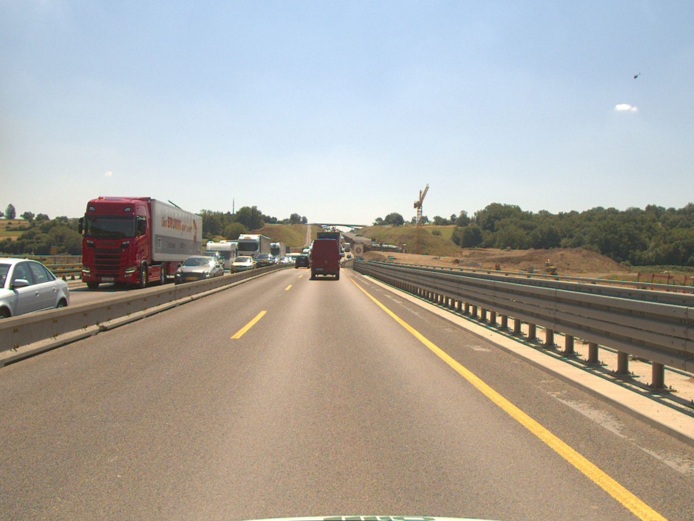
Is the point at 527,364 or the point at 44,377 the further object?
the point at 527,364

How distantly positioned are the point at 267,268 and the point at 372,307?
36177 millimetres

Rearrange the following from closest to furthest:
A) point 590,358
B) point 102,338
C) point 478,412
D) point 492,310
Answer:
point 478,412
point 590,358
point 102,338
point 492,310

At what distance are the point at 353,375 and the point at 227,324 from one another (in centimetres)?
728

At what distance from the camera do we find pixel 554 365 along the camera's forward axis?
1002 centimetres

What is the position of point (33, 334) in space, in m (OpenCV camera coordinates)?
(-4.78, 1.08, 10.63)

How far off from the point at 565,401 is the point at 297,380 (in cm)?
324

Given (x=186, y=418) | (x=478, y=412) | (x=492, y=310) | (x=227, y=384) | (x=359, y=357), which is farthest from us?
(x=492, y=310)

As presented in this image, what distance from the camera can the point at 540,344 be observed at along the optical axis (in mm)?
12397

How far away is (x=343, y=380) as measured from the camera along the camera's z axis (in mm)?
8883

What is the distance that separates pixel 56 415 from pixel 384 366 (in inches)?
189

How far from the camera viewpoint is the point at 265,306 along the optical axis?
72.5 feet

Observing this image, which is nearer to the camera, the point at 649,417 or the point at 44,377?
the point at 649,417

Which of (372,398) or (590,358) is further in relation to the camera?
(590,358)

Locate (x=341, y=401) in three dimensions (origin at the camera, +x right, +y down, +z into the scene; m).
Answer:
(-0.07, 1.46, 7.63)

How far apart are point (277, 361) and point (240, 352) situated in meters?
1.14

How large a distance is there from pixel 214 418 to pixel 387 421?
1.67m

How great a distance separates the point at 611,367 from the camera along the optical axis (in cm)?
985

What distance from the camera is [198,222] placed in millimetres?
45545

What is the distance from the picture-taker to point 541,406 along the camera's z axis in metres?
7.52

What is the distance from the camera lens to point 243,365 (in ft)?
32.9

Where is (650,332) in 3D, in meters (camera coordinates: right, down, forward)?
(3.48, 0.79, 8.05)

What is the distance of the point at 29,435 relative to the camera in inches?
236
